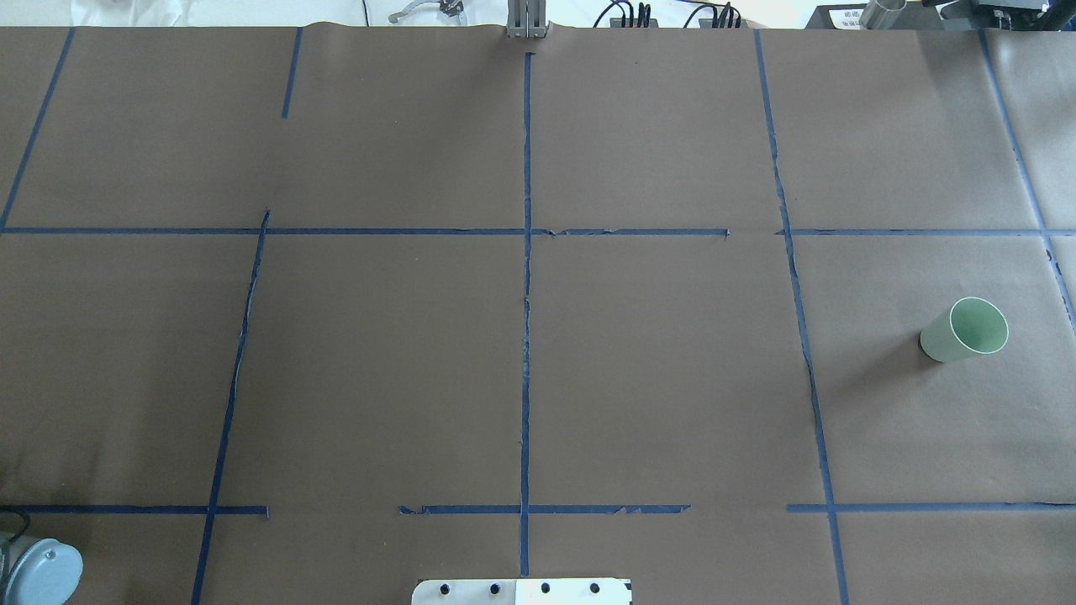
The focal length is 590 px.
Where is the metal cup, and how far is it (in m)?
(874, 15), 1.077 m
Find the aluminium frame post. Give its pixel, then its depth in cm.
(526, 18), 98.6 cm
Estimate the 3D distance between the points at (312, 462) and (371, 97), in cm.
59.4
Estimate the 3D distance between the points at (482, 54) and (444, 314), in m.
0.481
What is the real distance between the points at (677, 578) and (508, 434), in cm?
27.7
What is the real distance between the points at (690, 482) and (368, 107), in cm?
76.7
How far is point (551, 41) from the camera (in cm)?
102.4
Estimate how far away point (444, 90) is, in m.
0.990
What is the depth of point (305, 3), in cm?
119.6
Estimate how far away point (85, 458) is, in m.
0.770
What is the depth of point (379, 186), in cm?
92.7
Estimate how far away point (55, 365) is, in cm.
82.0
